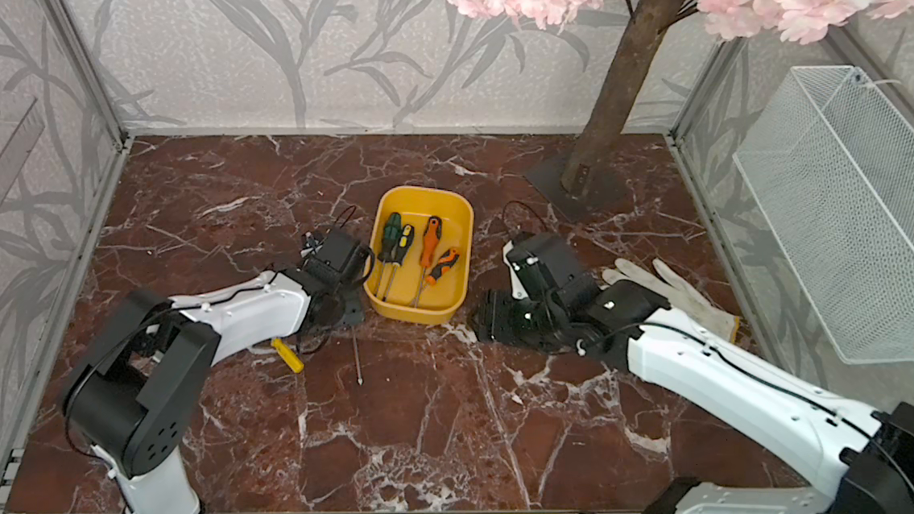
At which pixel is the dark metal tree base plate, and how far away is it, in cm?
(613, 195), 112.6 cm
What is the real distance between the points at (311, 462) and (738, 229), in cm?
87.1
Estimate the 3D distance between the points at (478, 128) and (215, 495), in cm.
84.1
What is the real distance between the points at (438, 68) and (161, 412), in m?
0.854
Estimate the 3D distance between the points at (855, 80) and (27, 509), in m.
1.235
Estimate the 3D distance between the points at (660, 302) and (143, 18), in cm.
93.8
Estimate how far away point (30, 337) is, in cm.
97.2
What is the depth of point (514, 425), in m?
0.855
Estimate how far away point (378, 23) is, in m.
1.081
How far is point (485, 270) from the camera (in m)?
1.023
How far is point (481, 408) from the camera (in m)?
0.871
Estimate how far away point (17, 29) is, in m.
0.943
